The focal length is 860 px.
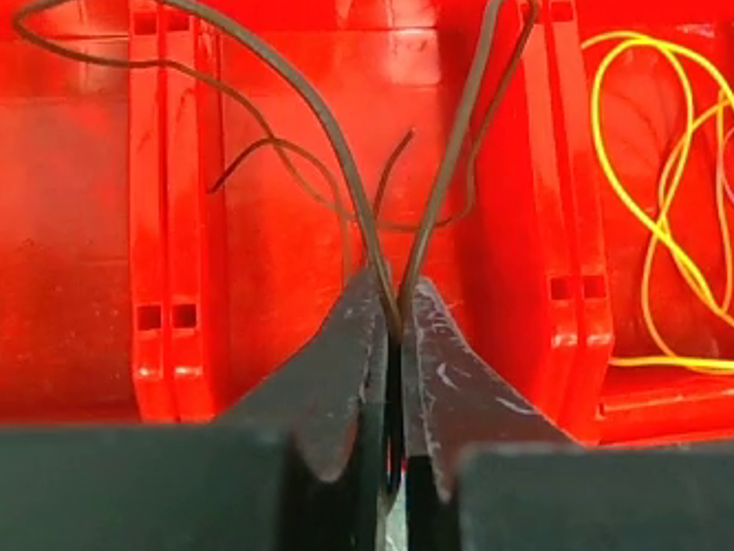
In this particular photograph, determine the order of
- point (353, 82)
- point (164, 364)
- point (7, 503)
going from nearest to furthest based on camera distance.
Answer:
point (7, 503)
point (164, 364)
point (353, 82)

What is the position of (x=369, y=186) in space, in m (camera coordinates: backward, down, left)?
(-0.334, -0.035, -0.001)

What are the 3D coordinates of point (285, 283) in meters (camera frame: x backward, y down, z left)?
(-0.328, 0.002, 0.030)

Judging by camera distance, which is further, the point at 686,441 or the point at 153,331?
the point at 686,441

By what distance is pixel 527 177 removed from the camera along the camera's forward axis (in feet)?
0.875

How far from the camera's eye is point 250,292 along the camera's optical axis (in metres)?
0.327

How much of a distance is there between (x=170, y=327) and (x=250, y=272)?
3.16 inches

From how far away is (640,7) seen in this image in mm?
323

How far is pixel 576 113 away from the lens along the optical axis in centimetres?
26.3

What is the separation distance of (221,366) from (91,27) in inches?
5.30

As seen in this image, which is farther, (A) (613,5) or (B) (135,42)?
(A) (613,5)

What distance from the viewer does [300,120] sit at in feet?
1.096

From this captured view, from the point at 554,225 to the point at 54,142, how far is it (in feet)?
0.623

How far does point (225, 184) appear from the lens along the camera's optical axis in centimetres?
32.8

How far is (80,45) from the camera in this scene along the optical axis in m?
0.324

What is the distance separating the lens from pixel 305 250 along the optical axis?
330 millimetres

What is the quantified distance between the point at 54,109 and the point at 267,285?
0.105 m
